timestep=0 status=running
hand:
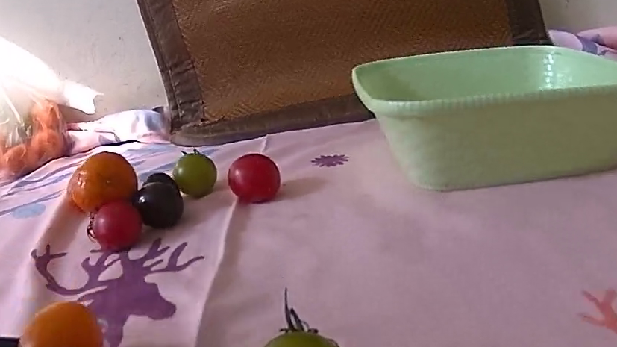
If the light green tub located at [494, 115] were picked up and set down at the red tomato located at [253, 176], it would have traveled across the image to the left.
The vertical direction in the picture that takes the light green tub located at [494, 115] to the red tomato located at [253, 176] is down.
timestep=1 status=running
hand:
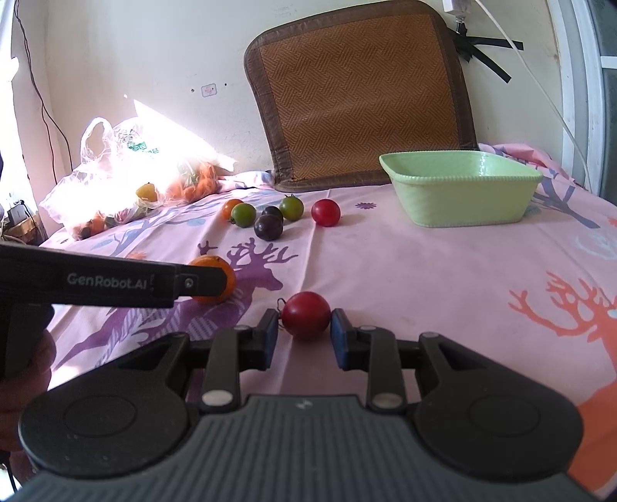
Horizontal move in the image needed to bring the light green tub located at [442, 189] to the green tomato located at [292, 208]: left.
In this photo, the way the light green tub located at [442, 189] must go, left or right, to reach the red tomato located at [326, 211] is left.
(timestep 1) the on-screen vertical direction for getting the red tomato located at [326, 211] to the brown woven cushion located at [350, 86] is up
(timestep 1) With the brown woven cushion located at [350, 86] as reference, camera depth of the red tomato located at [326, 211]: closer.
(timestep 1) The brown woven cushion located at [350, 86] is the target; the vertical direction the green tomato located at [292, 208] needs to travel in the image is up.
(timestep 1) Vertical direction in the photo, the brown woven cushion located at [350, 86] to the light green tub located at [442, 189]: down.
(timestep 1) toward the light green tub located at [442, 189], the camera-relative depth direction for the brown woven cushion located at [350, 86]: closer
